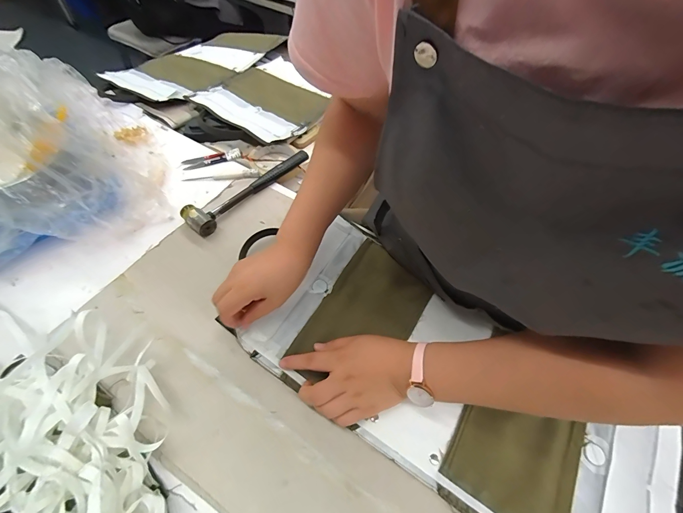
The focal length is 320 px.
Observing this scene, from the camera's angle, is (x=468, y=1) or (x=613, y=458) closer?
(x=468, y=1)

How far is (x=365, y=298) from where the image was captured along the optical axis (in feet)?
1.413

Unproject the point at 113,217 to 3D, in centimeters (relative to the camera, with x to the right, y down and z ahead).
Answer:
(-33.6, -5.8, 47.1)

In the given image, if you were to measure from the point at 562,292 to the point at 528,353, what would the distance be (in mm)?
84

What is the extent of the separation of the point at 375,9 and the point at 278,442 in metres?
0.399

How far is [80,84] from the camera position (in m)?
0.620

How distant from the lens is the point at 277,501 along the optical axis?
317mm

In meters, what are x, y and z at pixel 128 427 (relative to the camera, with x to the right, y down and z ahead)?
(-0.197, 0.158, 0.294)

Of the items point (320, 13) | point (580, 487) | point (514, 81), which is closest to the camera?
point (514, 81)

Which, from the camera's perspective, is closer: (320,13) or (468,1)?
(468,1)

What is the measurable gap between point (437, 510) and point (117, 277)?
1.579 ft

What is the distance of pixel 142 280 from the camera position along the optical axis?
1.449 feet

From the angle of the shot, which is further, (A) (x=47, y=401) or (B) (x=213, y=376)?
(B) (x=213, y=376)

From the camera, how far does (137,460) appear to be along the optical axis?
29.5 cm

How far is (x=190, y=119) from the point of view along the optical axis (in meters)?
0.647

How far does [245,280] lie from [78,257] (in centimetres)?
29.5

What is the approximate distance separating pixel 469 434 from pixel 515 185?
0.970 ft

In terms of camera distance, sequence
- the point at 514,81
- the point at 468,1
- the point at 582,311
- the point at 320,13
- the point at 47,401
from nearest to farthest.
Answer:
the point at 514,81
the point at 468,1
the point at 582,311
the point at 320,13
the point at 47,401

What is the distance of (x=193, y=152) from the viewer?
0.588 meters

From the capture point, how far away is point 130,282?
1.445 ft

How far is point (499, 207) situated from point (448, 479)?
291mm

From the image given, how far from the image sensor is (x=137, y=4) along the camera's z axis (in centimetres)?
129.5

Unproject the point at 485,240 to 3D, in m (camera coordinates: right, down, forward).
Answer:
(0.105, -0.012, 0.232)
